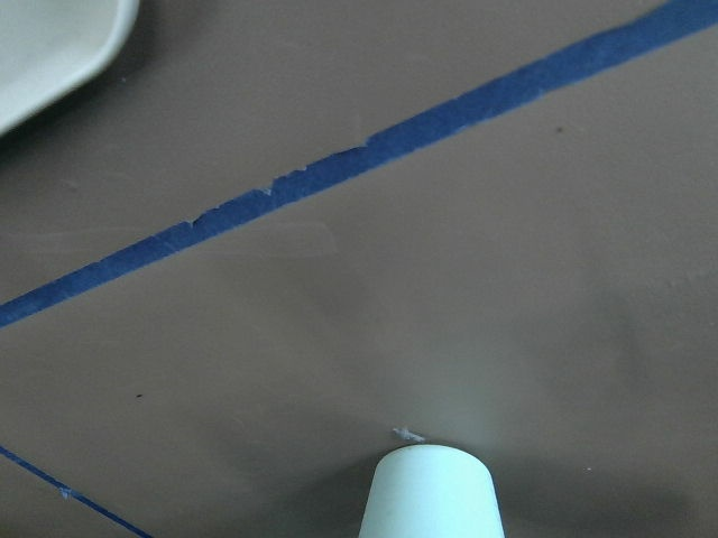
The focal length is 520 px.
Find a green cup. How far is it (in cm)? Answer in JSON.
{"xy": [436, 493], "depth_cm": 22.7}
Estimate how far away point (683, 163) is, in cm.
14.1
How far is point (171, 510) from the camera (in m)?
0.345
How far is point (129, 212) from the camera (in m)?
0.178
